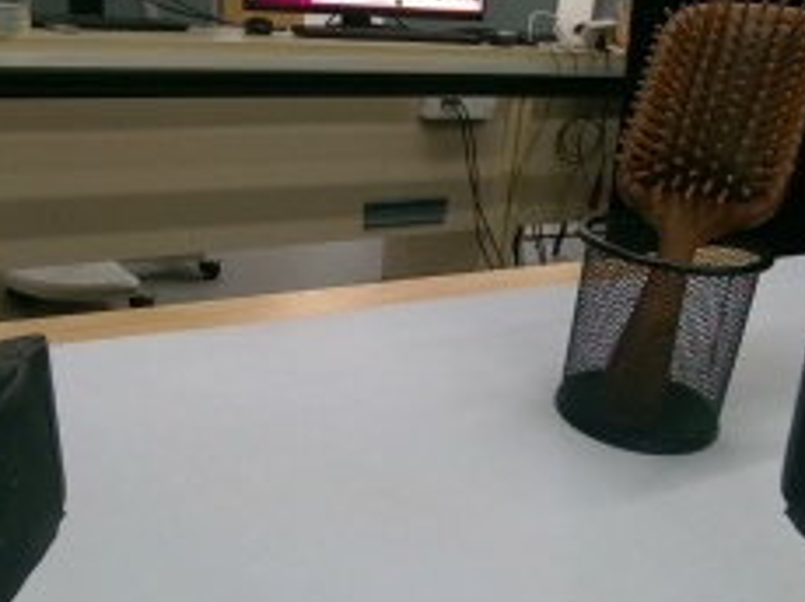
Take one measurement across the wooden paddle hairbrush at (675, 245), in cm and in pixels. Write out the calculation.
True size ~ 22.3 cm
Edge pixels: (617, 422), (757, 1)
Apparent size = sqrt((757 - 617)**2 + (422 - 1)**2) = 444 px
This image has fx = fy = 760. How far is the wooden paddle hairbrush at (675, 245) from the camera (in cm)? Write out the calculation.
Distance from the camera = focal length * true size / apparent size = 760 * 22.3 / 444 = 38.2 cm
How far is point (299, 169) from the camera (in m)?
1.59
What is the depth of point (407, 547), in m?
0.29
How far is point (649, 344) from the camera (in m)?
0.35
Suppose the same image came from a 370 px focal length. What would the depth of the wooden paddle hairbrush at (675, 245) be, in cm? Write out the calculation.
Distance from the camera = focal length * true size / apparent size = 370 * 22.3 / 444 = 18.6 cm
